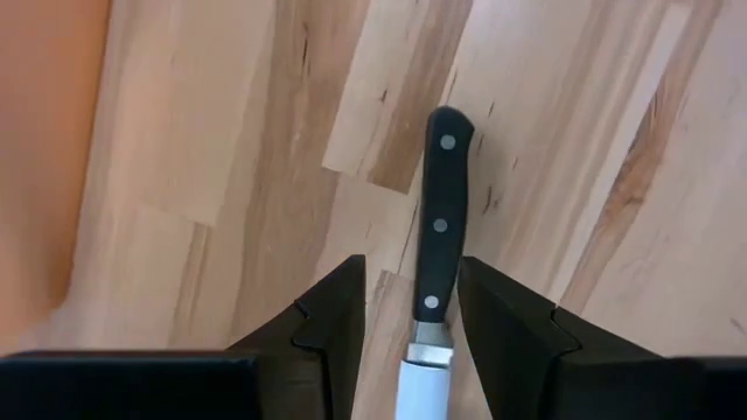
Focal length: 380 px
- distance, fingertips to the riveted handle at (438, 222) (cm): 6.6
